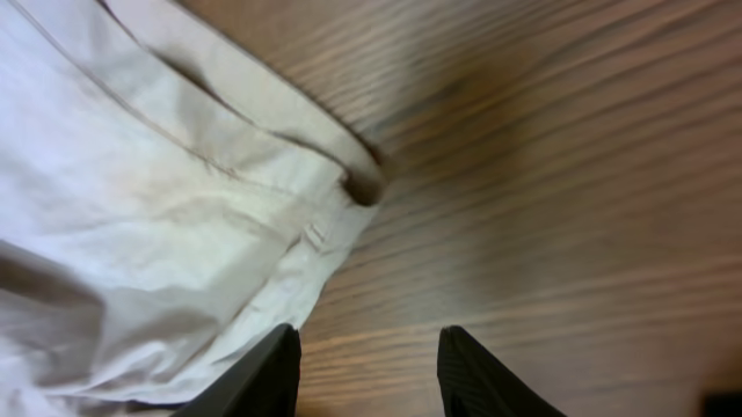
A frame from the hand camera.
If we only count the gripper's forward direction, how far is the cloth at (183, 219) from the fingertips? In cm, please. Leave out the unit. 12.0
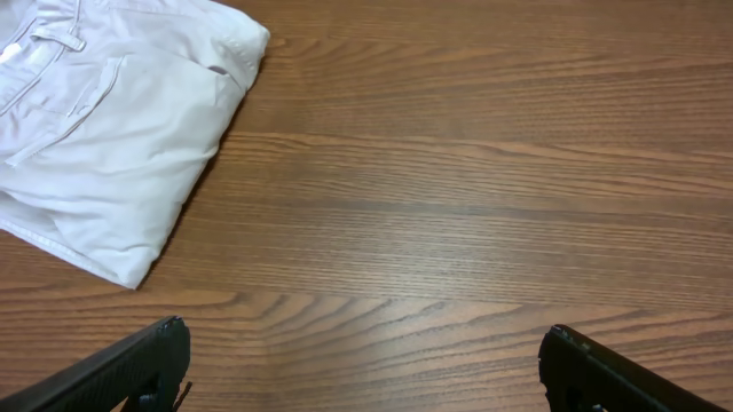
If we only count the gripper's forward direction, how far is the cloth at (128, 72) from the fingertips? In cm, please. Leave out the unit. 29.0
